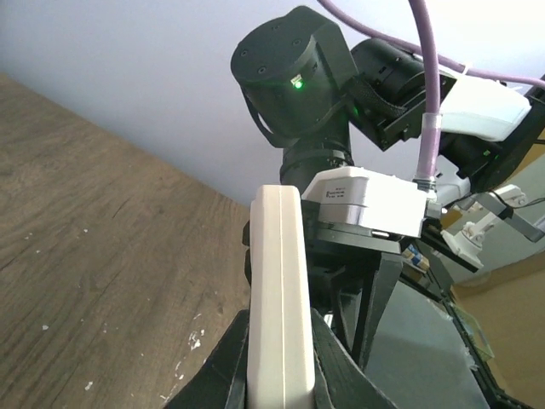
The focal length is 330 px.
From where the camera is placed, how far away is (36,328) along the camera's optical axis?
0.339m

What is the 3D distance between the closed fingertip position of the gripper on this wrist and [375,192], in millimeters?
88

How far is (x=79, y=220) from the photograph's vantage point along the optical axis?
0.476 metres

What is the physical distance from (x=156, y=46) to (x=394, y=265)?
0.653 metres

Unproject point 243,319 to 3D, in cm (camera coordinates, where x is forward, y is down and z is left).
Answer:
(8.3, 2.8, 0.8)

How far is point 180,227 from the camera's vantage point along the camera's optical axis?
1.909 feet

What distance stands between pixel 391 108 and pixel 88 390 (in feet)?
1.234

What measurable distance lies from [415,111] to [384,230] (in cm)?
13.1

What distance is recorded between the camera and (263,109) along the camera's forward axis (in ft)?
0.735

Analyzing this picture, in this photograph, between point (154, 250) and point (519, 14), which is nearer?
point (154, 250)

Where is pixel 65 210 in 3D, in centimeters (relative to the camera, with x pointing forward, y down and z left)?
(47.5, 0.4, 30.3)

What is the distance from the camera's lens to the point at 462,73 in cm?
31.2

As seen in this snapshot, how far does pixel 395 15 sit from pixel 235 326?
701 mm

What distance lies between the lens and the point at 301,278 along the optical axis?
68mm

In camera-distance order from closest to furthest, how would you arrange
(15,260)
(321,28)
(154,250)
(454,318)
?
1. (321,28)
2. (15,260)
3. (154,250)
4. (454,318)

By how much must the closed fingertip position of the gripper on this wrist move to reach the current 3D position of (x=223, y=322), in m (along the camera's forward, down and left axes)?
(0.380, 0.129, 0.075)

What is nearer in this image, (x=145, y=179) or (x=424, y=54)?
(x=424, y=54)

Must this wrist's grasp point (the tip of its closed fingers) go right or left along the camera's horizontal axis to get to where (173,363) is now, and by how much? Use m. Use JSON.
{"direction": "left", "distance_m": 0.121}

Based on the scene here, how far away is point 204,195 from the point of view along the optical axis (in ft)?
2.304

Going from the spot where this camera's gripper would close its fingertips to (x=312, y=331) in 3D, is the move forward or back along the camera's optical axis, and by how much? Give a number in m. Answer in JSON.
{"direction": "back", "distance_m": 0.019}

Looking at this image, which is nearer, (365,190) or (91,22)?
(365,190)

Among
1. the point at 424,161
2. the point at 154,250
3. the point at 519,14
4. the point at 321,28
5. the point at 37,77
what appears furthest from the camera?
the point at 37,77

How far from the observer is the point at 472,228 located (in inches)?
52.89

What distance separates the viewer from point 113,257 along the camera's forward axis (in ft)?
1.503

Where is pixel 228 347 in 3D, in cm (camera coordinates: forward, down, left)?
(6.9, 2.9, 1.0)

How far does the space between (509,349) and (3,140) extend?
338.7cm

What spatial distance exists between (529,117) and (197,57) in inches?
22.45
